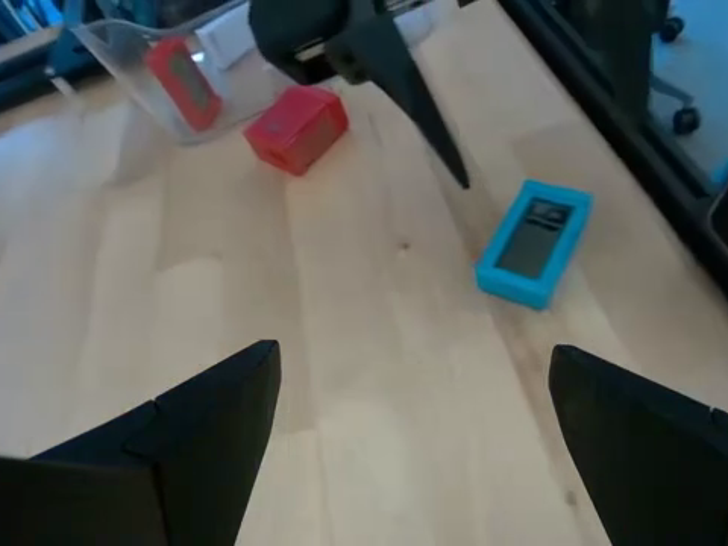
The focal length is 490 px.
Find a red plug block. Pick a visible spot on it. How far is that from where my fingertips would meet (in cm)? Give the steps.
Where the fingertips would meet: pixel (412, 363), depth ≈ 11.0 cm
Red plug block: pixel (304, 123), depth ≈ 31.8 cm
Ahead = object depth - fingertip depth = 31.8 - 11.0 = 20.8 cm
Right of the fingertips ≈ -5.1 cm
Down from the fingertips ≈ -11.9 cm
Straight-line distance = √(ahead² + right² + down²) = √(20.8² + (-5.1)² + (-11.9)²) = 24.5 cm
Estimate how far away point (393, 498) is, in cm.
20.3
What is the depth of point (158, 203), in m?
0.359
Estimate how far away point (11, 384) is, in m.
0.299
